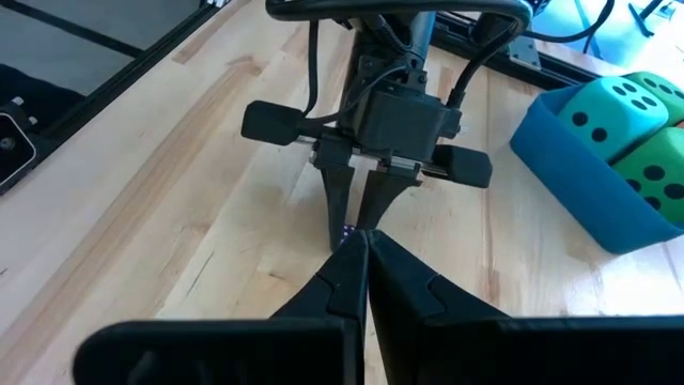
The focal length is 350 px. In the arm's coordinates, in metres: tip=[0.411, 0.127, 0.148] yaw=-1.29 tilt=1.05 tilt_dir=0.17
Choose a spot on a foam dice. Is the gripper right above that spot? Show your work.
Foam dice: at (613, 112)
Going straight down, the gripper lands at: (311, 367)
Gap right in the image ≈ 0.317 m
Gap up in the image ≈ 0.255 m
Image right, in the arm's axes = (cos(yaw), sin(yaw)) = (cos(-1.29), sin(-1.29)) = (0.277, -0.961)
Image up, in the arm's axes = (-sin(yaw), cos(yaw)) = (0.961, 0.277)
Move = gap right × image right + gap up × image up = 0.317 × (0.277, -0.961) + 0.255 × (0.961, 0.277) = (0.333, -0.234) m
Target = tip + move = (0.411, 0.127) + (0.333, -0.234) = (0.744, -0.107) m
Length of the move = √(0.333² + (-0.234)²) = 0.407 m
Lined up (within 0.02 m)? 0.407 ≥ 0.02, so no
